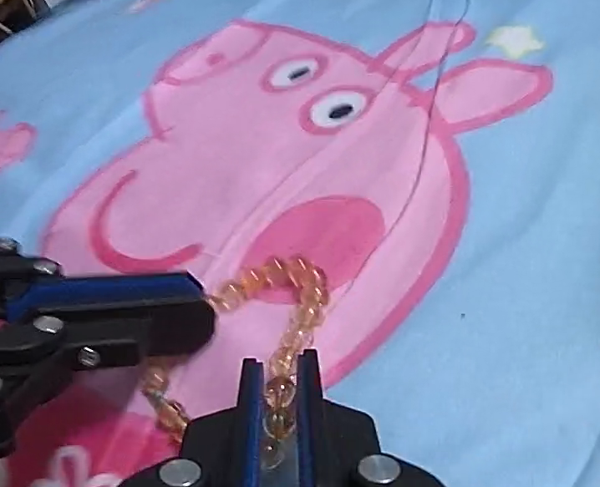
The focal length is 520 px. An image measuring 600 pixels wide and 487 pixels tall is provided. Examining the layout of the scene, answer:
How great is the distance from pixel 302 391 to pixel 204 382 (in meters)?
0.050

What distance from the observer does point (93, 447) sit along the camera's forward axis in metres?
0.139

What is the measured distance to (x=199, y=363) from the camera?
0.484 feet

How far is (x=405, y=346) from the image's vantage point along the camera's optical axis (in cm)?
13.1

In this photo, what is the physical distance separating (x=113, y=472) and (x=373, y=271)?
0.319 feet

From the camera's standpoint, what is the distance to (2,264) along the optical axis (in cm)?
14.1

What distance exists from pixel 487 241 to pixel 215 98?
158 mm

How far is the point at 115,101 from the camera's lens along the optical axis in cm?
28.2

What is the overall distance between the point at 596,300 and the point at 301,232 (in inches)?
3.73

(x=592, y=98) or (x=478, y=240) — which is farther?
(x=592, y=98)

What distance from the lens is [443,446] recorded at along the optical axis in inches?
4.35

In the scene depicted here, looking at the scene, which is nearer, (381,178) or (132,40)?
(381,178)

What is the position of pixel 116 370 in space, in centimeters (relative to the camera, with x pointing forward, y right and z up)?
(15.5, -5.9, -4.1)

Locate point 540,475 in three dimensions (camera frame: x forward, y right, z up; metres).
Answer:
(0.098, 0.055, -0.052)

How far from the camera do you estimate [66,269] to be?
197 millimetres

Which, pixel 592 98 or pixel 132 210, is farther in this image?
pixel 132 210

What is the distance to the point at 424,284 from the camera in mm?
141

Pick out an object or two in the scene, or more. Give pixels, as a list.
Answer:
- bracelet (292, 291)
